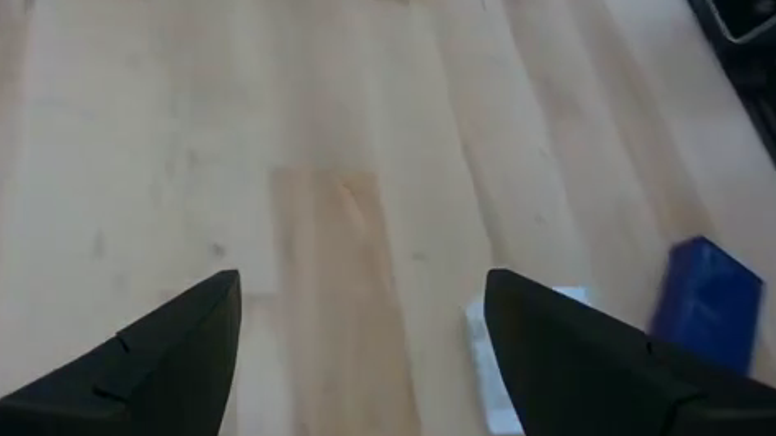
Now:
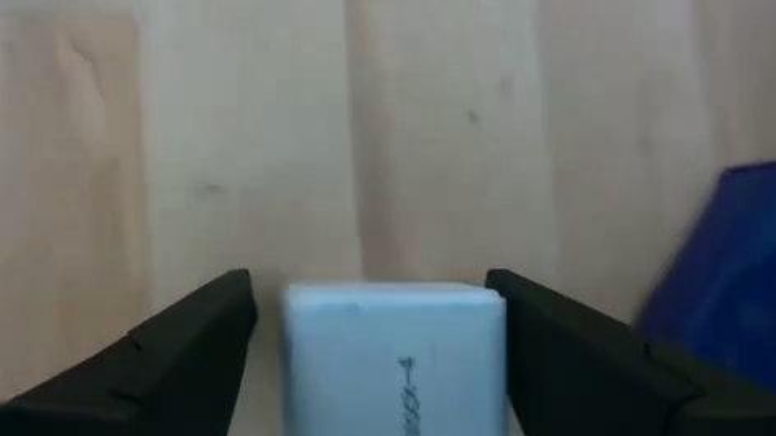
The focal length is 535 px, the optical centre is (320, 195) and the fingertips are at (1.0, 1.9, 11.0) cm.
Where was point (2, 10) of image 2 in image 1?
[309, 166]
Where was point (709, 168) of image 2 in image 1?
[663, 247]
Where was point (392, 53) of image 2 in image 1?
[493, 187]
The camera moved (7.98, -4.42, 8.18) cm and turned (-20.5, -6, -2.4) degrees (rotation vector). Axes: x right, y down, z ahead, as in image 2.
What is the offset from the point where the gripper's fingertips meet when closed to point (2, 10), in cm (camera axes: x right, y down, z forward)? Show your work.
In image 1: (309, 166)
Lens distortion: small
With the camera's turn undone = (309, 166) rotated by (20.5, 6, 2.4) degrees = (373, -39)
Parallax in x = 373 − 2 = 371 px
Pixels from centre = 373 − 320 = 53 px
Depth = (focal length × move right − pixels from centre × move ahead) ÷ parallax = (535 × 7.98 − 53 × 8.18) ÷ 371 = (4269.3 − 433.54) ÷ 371 = 3835.76 ÷ 371 = 10.3 cm
Right of the camera = (x − centre x) × depth ÷ focal length = (2 − 320) × 10.3 ÷ 535 = -6.1 cm
Down from the camera = (y − centre y) × depth ÷ focal length = (10 − 195) × 10.3 ÷ 535 = -3.6 cm
Offset = (right, down, depth) − fingertips = (-6.1, -3.6, 10.3) − (1.0, 1.9, 11.0) = (-7.1, -5.5, -0.7) cm
Between the fingers? no
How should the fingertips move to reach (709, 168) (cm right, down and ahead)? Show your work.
In image 1: (663, 247)
Lens distortion: small
With the camera's turn undone = (663, 247) rotated by (20.5, 6, 2.4) degrees = (760, 66)
Parallax in y = 66 − 168 = -102 px
Pixels from centre = 66 − 195 = -129 px
Depth = (focal length × move down − pixels from centre × move ahead) ÷ parallax = (535 × (-4.42) − (-129) × 8.18) ÷ (-102) = (-2364.7 − (-1055.22)) ÷ (-102) = -1309.48 ÷ (-102) = 12.8 cm
Right of the camera ≈ 9.5 cm
Down from the camera ≈ -0.6 cm
Offset = (right, down, depth) − fingertips = (9.5, -0.6, 12.8) − (1.0, 1.9, 11.0) = (8.5, -2.5, 1.8) cm
Between the fingers? no
